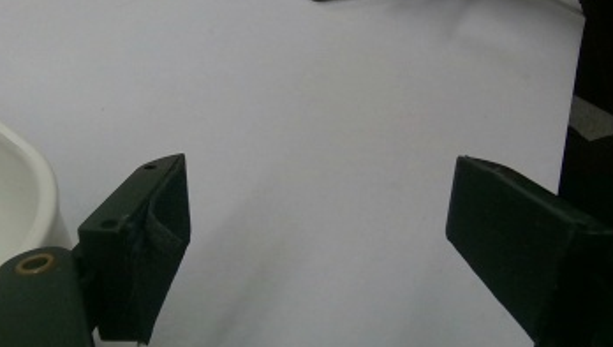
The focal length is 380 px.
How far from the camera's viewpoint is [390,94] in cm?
27.1

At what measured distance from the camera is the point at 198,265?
0.17 meters

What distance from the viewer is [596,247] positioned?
0.07 meters

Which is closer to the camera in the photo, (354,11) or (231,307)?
(231,307)

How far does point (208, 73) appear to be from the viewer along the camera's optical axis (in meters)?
0.24

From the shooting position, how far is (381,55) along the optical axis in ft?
0.97

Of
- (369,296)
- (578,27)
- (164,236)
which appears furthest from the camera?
(578,27)

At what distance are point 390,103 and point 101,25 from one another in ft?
0.65

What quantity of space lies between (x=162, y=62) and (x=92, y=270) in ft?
0.64

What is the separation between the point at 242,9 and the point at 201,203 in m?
0.17

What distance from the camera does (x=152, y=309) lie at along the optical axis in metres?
0.07

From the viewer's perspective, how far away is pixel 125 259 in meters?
0.07

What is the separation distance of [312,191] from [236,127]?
2.26 inches

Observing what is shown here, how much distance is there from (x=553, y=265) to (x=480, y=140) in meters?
0.21

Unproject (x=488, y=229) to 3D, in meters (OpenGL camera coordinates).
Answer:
(0.042, -0.013, -0.092)

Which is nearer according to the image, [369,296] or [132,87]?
[369,296]

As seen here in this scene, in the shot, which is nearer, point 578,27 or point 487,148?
point 487,148

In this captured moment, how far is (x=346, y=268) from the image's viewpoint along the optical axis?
186 millimetres

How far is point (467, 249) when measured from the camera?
100 millimetres

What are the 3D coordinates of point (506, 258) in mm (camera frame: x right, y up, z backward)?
(43, -18, -86)

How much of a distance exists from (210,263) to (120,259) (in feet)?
0.35

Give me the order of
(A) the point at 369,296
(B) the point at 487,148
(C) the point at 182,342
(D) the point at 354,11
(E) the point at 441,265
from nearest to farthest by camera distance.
(C) the point at 182,342, (A) the point at 369,296, (E) the point at 441,265, (B) the point at 487,148, (D) the point at 354,11

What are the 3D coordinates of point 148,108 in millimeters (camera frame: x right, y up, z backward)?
(-89, 37, -210)
